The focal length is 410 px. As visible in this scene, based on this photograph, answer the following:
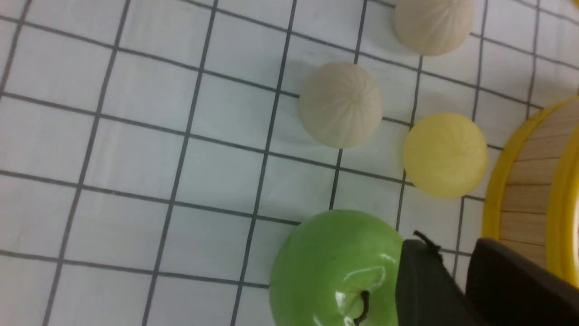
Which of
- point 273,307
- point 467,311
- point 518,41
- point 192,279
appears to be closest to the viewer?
point 467,311

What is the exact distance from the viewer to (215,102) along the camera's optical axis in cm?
24.0

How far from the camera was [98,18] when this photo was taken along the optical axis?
226 mm

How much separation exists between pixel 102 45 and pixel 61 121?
4.7cm

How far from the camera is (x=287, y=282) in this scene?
194mm

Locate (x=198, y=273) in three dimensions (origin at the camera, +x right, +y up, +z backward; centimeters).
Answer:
(-5.3, -6.0, -23.2)

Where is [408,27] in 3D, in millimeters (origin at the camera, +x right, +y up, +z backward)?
(74, 89, -259)

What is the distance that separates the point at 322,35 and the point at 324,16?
0.013 meters

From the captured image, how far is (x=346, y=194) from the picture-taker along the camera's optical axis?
10.22 inches

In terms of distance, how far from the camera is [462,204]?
284 millimetres

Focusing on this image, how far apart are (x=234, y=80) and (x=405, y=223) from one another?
5.64 inches

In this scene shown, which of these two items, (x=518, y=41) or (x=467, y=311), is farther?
(x=518, y=41)

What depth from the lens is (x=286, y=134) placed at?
251mm

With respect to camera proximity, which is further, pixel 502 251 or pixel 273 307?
pixel 273 307

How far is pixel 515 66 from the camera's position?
0.997 ft

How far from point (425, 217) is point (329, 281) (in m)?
0.120

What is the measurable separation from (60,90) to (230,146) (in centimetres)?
9.4

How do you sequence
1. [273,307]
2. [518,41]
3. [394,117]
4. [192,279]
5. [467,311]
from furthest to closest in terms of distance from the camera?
1. [518,41]
2. [394,117]
3. [192,279]
4. [273,307]
5. [467,311]

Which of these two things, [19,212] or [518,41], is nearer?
[19,212]

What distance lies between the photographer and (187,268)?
0.231 metres

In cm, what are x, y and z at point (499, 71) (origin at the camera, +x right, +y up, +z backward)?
(15.1, 7.0, -30.0)

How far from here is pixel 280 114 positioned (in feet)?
0.824

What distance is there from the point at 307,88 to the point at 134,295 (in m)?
0.149
